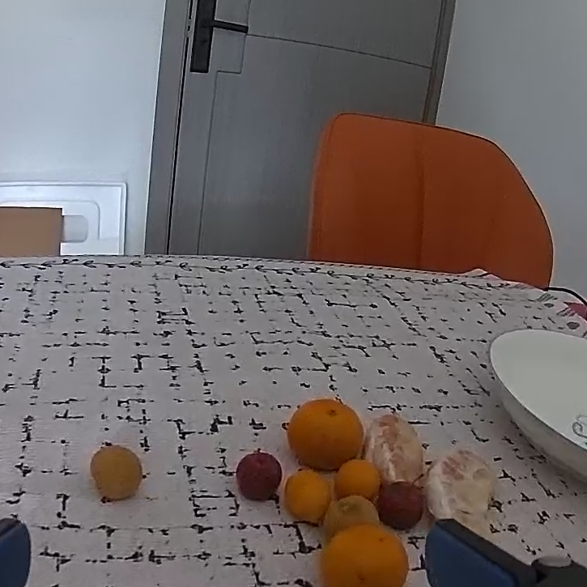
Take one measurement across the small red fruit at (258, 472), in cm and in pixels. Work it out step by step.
True size ≈ 2.5 cm
Endpoints: (258, 451), (258, 500)
Apparent size = 500 - 451 = 49 px
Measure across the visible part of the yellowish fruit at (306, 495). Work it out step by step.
True size ≈ 2.6 cm
Endpoints: (301, 521), (312, 471)
Apparent size = sqrt((312 - 301)^2 + (521 - 471)^2) = 51 px
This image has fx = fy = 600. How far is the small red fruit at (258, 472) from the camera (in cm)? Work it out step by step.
Depth = focal length * true size / apparent size = 600 * 2.5 / 49 = 30.6 cm
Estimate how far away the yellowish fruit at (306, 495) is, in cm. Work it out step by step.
Depth = focal length * true size / apparent size = 600 * 2.6 / 51 = 30.6 cm
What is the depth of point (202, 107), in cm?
161.3
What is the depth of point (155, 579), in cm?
25.4
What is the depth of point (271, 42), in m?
1.544
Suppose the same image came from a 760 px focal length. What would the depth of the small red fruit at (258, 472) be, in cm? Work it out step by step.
Depth = focal length * true size / apparent size = 760 * 2.5 / 49 = 38.8 cm
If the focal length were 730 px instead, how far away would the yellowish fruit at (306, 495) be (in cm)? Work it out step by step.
Depth = focal length * true size / apparent size = 730 * 2.6 / 51 = 37.2 cm
